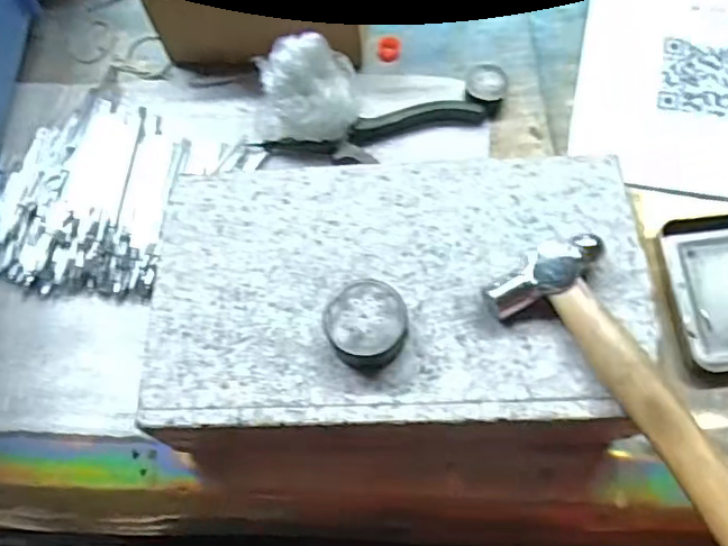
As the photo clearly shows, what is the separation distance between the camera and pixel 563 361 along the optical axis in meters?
0.308

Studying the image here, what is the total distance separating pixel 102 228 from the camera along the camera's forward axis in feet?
1.378

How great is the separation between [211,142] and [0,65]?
169 mm

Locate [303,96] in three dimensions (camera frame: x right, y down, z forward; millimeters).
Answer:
(-39, -114, 424)

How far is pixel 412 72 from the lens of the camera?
480 millimetres

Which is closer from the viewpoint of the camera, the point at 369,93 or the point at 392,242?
the point at 392,242

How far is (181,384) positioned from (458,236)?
15.6cm

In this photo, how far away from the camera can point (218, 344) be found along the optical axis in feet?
1.062

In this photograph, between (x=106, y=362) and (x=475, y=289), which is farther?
(x=106, y=362)

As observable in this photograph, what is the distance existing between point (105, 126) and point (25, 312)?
13.6 cm

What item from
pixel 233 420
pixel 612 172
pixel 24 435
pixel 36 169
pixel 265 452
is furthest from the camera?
pixel 265 452

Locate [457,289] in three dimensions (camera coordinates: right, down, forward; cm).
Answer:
(4.6, 0.8, 32.6)

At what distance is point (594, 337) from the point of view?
29.4 centimetres

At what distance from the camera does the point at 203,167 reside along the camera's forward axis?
17.67 inches

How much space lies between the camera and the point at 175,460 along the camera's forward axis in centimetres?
38.1

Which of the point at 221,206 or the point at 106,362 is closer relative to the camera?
the point at 221,206

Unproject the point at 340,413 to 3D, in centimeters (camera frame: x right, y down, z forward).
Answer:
(-1.1, 6.5, 30.6)

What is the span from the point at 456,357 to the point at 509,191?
0.315 ft

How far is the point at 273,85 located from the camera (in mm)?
424

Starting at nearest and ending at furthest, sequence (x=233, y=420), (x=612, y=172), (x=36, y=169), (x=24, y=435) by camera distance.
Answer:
(x=233, y=420), (x=612, y=172), (x=24, y=435), (x=36, y=169)

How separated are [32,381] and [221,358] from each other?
0.513ft

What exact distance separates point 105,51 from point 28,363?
0.844 ft

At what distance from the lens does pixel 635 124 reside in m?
0.448
